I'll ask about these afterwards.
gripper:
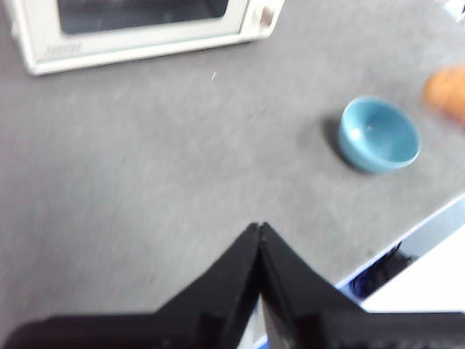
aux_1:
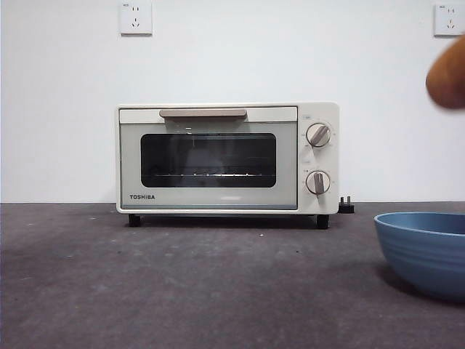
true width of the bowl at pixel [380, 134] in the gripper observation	12.0 cm
